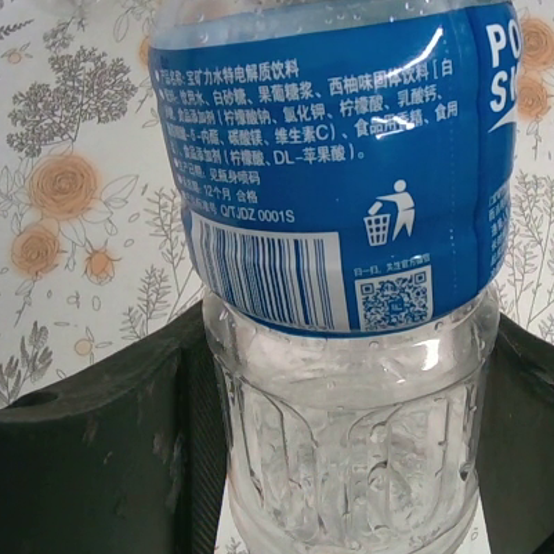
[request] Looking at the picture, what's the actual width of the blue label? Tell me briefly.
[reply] It's about 5.3cm across.
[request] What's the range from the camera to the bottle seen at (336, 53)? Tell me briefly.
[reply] Estimated at 6.7cm.
